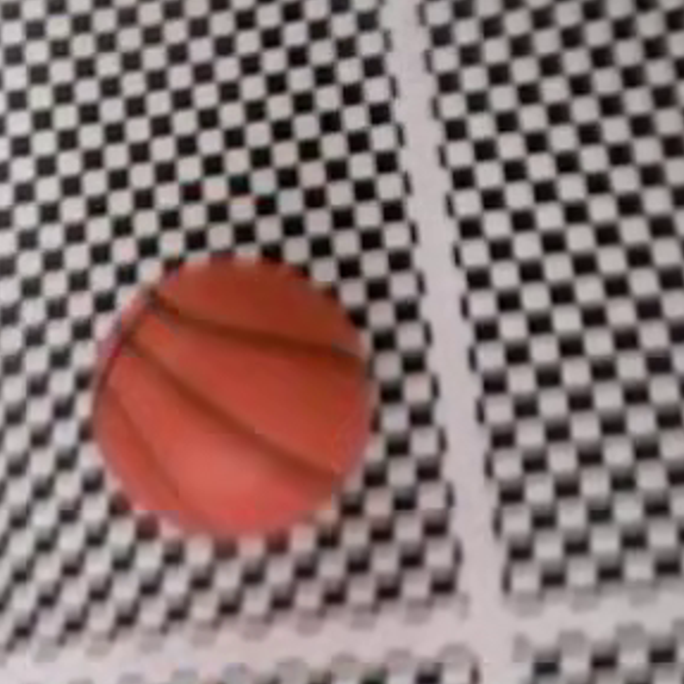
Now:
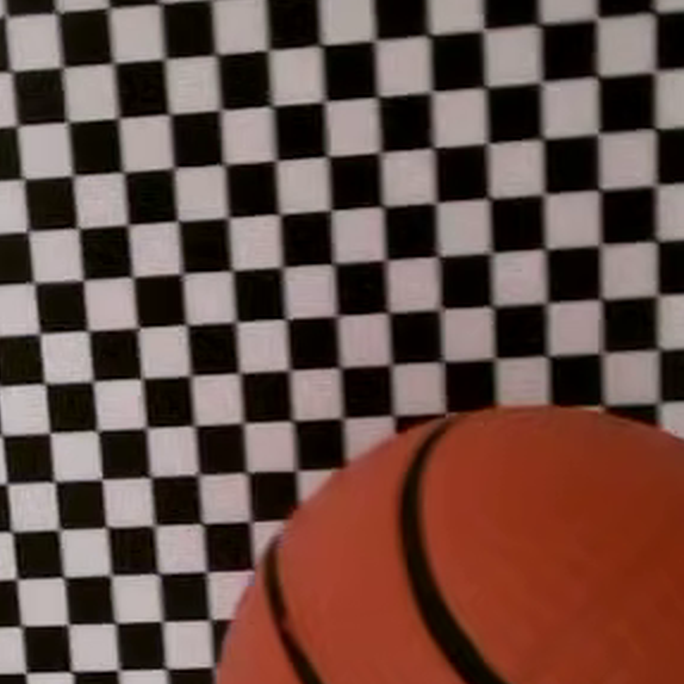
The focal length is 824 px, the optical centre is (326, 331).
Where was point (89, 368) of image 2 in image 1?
[91, 309]
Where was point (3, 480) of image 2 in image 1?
[46, 369]
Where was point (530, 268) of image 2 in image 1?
[299, 246]
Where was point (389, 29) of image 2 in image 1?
[229, 146]
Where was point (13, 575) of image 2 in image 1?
[50, 419]
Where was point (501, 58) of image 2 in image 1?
[279, 154]
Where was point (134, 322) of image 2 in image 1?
[113, 286]
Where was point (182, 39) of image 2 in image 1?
[136, 156]
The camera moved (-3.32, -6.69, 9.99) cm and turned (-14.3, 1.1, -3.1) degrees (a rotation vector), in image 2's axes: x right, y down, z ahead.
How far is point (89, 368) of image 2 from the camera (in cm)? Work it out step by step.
Match in image 1: (91, 309)
Lens distortion: small
With the camera's turn undone = (91, 309) rotated by (14.3, -1.1, 3.1) degrees = (71, 83)
Parallax in y = 83 − 368 = -285 px
Pixels from centre = 83 − 331 = -248 px
Depth = (focal length × move down − pixels from centre × move ahead) ÷ parallax = (824 × (-6.69) − (-248) × 9.99) ÷ (-285) = (-5512.56 − (-2477.52)) ÷ (-285) = -3035.04 ÷ (-285) = 10.6 cm
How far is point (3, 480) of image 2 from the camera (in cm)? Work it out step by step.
Match in image 1: (46, 369)
Lens distortion: small
With the camera's turn undone = (46, 369) rotated by (14.3, -1.1, 3.1) degrees = (26, 144)
Parallax in y = 144 − 480 = -336 px
Pixels from centre = 144 − 331 = -187 px
Depth = (focal length × move down − pixels from centre × move ahead) ÷ parallax = (824 × (-6.69) − (-187) × 9.99) ÷ (-336) = (-5512.56 − (-1868.13)) ÷ (-336) = -3644.43 ÷ (-336) = 10.8 cm
